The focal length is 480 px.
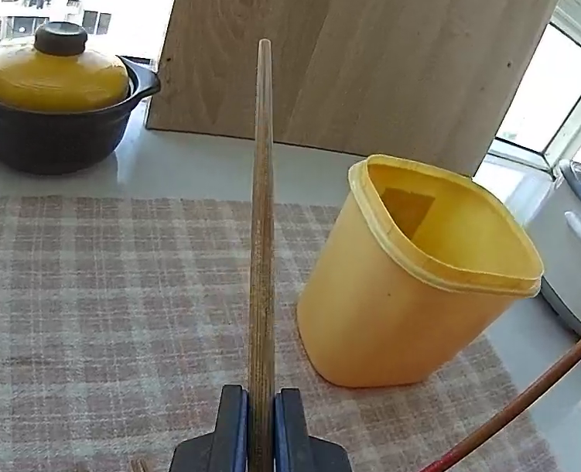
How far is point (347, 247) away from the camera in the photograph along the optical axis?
1.002ft

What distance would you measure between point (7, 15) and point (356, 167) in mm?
484

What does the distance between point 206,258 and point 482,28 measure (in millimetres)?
514

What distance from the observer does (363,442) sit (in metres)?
0.316

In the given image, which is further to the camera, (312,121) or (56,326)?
(312,121)

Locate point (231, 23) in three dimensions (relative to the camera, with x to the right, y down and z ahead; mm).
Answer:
(-60, -231, 479)

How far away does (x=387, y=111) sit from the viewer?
63.2 cm

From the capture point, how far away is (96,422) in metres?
0.254

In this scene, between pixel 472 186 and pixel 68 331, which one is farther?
pixel 472 186

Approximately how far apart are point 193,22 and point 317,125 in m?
0.214

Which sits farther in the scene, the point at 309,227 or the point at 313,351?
the point at 309,227

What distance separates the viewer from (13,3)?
18.43 inches

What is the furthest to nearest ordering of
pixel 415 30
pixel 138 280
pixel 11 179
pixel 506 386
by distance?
pixel 415 30
pixel 506 386
pixel 11 179
pixel 138 280

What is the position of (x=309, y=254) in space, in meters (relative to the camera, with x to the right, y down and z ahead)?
(0.018, 0.017, 0.451)

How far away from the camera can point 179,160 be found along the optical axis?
491mm

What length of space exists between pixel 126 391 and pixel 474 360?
12.61 inches

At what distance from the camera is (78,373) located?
10.74 inches

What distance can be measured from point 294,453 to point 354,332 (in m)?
0.227

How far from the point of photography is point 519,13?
1.988 ft

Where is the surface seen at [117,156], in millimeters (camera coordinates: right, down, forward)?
(-174, -83, 459)

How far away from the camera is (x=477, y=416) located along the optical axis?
376 millimetres

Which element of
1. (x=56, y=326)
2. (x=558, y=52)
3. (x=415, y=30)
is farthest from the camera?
(x=558, y=52)

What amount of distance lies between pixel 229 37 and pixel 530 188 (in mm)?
703
